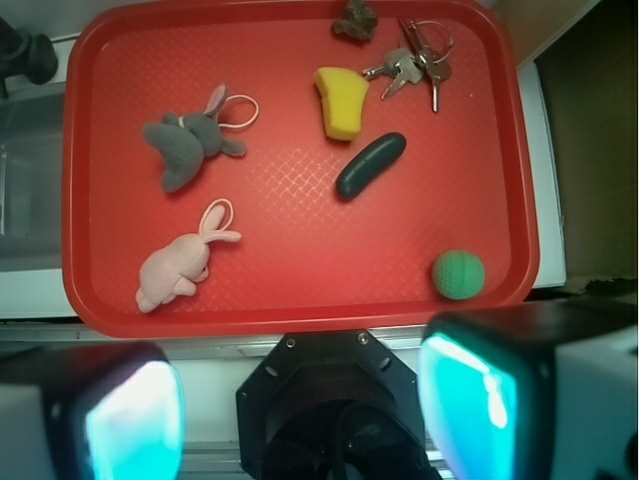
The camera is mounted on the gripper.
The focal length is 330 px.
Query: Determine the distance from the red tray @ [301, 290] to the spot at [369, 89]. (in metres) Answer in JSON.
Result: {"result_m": 0.187}
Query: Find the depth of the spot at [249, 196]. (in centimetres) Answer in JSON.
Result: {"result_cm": 28.0}
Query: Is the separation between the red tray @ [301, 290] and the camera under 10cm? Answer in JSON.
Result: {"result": false}
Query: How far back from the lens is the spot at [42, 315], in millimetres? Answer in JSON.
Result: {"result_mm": 278}
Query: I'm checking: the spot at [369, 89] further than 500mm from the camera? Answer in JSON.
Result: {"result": false}
